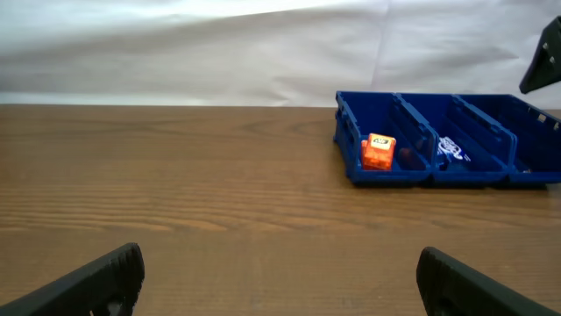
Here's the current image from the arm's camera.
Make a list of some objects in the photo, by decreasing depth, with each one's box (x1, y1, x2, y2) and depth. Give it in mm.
1. blue plastic bin: [334, 91, 437, 183], 487 mm
2. blue and white package: [437, 136, 471, 171], 413 mm
3. blue plastic bin: [458, 95, 561, 183], 412 mm
4. orange package: [361, 133, 396, 170], 388 mm
5. blue plastic bin: [396, 93, 515, 185], 384 mm

